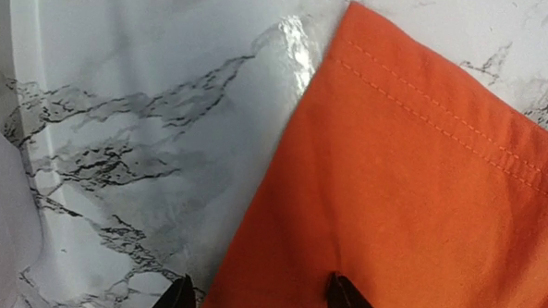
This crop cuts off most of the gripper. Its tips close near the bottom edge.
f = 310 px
How far does the hand need to go straight ahead to be even with the orange cloth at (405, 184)? Answer: about 0.5 inches
Gripper aimed at the orange cloth, within 1.5 inches? Write 1 for yes and 0 for no. Answer: 0
